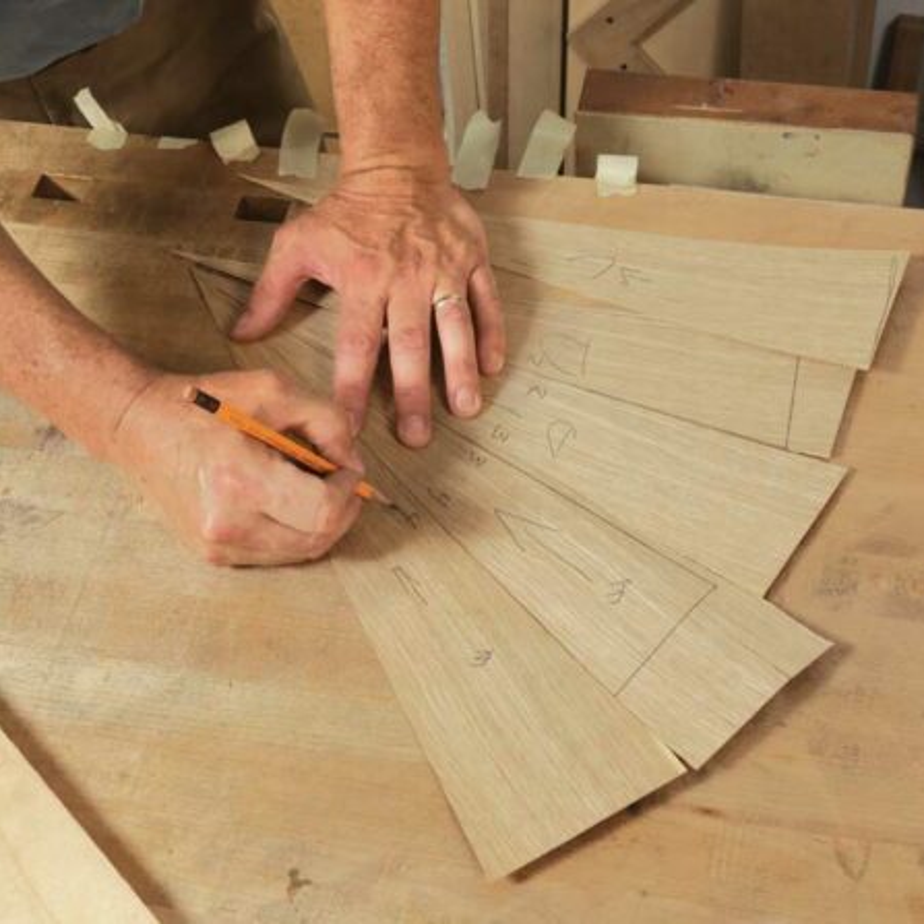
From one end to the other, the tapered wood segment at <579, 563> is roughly 45 cm.
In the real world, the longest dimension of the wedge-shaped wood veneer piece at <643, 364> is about 47 cm.
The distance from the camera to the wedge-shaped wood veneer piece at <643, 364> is 141 cm.
